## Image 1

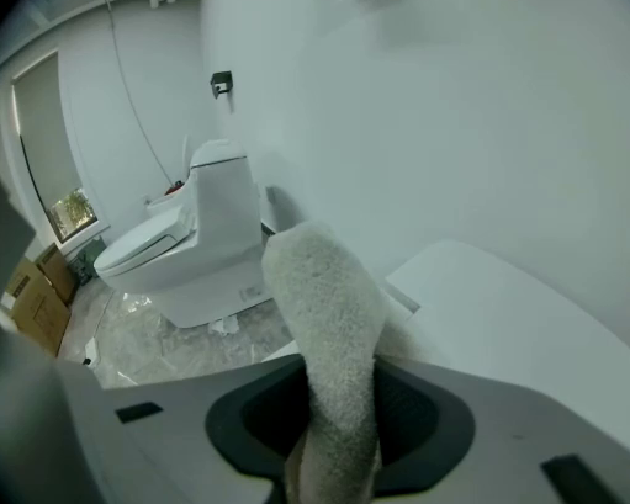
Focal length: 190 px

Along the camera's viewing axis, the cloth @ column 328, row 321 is nine centimetres out.
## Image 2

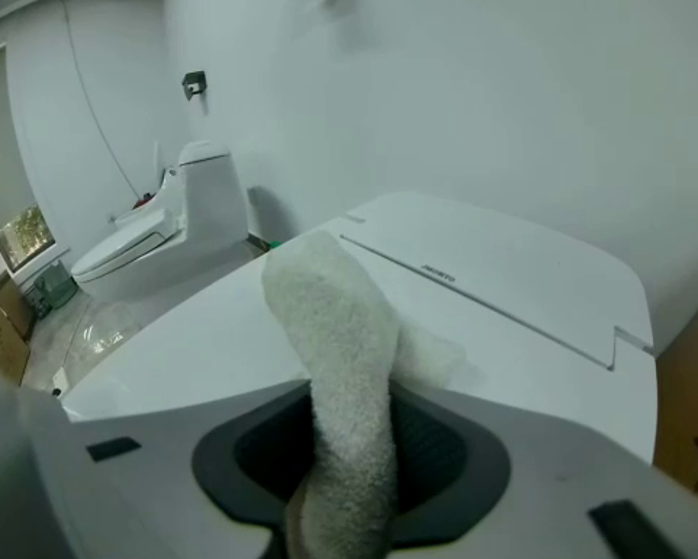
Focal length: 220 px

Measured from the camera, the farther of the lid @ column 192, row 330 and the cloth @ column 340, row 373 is the lid.
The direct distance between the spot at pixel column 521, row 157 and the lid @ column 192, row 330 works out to fifty-one centimetres.
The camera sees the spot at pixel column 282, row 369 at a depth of fifteen centimetres.
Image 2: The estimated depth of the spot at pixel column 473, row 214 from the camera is twenty-eight centimetres.
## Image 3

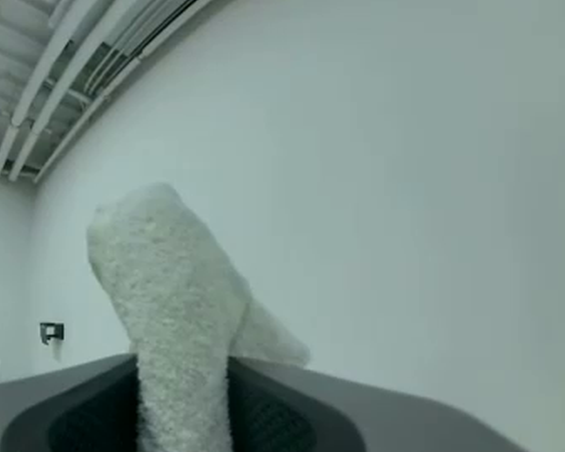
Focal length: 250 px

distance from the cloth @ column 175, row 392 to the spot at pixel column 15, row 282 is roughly two hundred seventy-five centimetres
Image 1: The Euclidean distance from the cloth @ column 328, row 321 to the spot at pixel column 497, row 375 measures fourteen centimetres.
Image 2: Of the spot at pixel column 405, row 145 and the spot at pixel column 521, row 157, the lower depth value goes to the spot at pixel column 521, row 157.
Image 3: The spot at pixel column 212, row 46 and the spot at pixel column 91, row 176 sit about one hundred seven centimetres from each other.
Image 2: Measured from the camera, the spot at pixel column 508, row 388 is eleven centimetres away.
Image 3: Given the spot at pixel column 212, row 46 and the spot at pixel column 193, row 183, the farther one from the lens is the spot at pixel column 212, row 46.
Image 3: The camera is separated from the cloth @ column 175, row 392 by eight centimetres.
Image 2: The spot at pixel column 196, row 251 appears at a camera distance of sixty-six centimetres.
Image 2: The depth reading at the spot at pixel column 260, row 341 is seventeen centimetres.
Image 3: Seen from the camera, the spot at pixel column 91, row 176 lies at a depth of one hundred twenty-five centimetres.
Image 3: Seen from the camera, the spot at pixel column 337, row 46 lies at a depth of seventy-four centimetres.
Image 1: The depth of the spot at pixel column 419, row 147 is twenty-eight centimetres.
